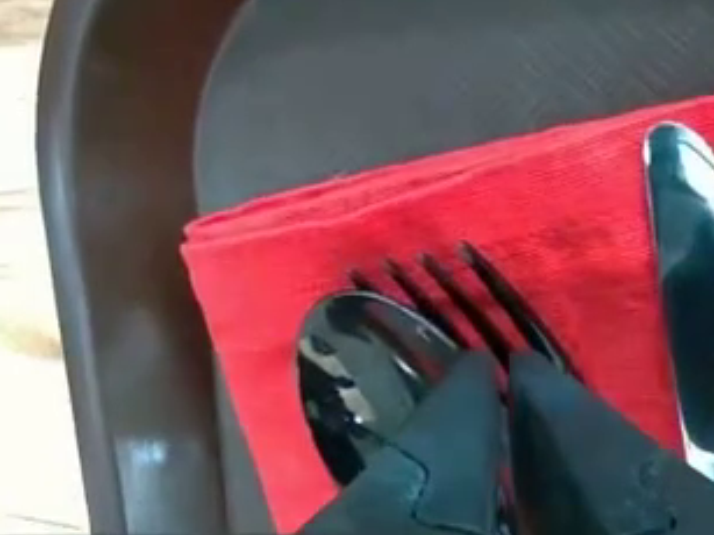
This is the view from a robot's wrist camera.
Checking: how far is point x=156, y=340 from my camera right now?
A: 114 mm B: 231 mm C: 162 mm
C
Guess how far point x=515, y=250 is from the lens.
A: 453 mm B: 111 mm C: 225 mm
B
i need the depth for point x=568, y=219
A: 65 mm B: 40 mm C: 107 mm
C
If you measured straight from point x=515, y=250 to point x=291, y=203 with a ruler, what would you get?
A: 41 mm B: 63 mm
A
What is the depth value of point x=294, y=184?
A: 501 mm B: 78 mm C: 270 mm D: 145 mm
D
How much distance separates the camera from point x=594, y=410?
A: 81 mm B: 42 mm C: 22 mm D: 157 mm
A
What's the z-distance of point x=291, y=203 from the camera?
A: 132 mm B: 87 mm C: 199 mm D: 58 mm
A
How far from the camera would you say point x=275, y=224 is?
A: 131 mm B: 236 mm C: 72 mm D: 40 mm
A
